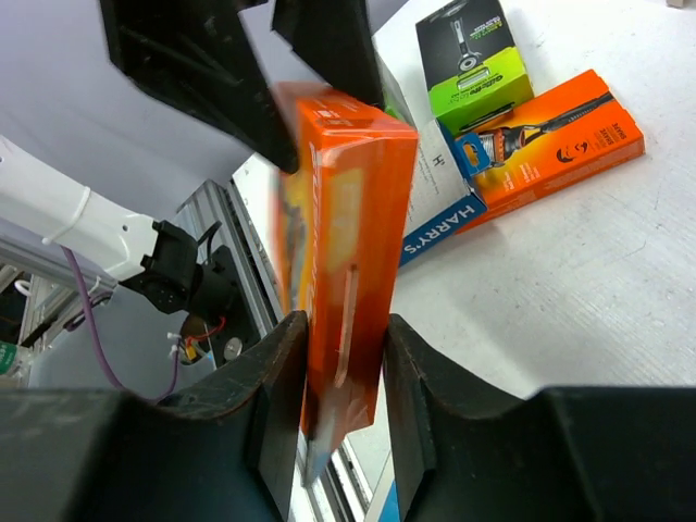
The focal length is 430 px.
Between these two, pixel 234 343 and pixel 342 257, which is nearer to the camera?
pixel 342 257

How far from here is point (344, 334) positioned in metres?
0.12

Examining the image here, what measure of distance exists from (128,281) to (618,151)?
1.619 feet

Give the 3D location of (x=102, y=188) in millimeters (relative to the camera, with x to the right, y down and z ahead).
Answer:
(-415, -121, 725)

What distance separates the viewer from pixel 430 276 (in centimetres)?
42.6

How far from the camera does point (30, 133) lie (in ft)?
2.07

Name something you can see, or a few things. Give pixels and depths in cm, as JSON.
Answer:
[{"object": "orange card", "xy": [343, 250], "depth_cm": 11.0}]

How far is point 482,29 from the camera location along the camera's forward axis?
46.5cm

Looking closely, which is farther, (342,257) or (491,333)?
(491,333)

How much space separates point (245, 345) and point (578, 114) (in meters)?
0.43

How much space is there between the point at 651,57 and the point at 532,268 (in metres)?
0.23

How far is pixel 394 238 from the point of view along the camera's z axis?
4.45 inches

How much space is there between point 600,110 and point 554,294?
0.17m

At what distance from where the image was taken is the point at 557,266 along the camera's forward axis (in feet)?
1.18

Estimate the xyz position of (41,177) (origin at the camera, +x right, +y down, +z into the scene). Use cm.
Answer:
(-27.5, -7.4, 38.3)

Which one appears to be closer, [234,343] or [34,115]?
[234,343]

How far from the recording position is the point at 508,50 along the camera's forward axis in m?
0.43

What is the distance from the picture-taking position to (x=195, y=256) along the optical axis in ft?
1.68
